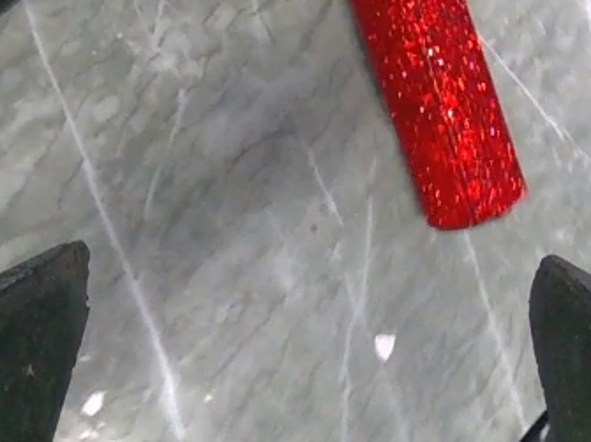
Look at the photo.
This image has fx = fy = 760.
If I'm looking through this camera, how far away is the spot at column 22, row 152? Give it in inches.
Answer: Estimated at 9.9 in.
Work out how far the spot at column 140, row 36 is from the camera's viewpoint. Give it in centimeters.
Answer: Approximately 26.1 cm.
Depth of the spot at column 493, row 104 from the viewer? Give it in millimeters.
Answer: 265 mm.
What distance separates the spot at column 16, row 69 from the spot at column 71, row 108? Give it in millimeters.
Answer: Somewhere around 21 mm.
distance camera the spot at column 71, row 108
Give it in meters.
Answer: Maybe 0.255 m.
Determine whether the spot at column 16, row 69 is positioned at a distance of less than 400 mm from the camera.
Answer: Yes.
